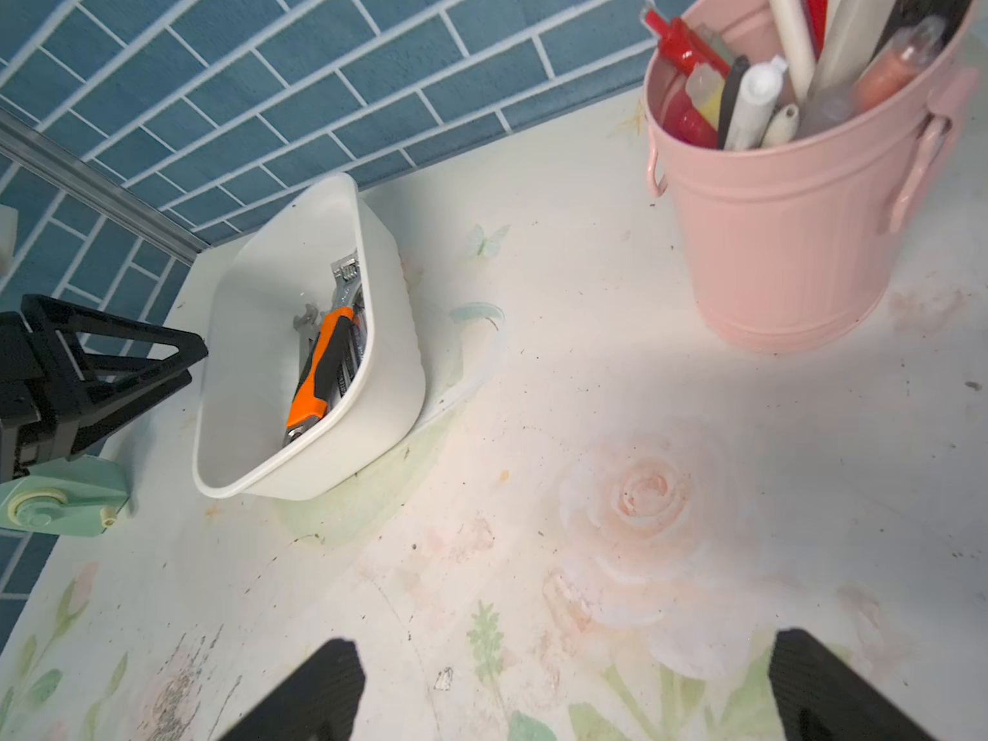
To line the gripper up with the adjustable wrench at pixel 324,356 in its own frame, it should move 18.0 centimetres to the left and 3.7 centimetres down.
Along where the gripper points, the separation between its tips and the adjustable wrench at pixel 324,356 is 25.4 centimetres.
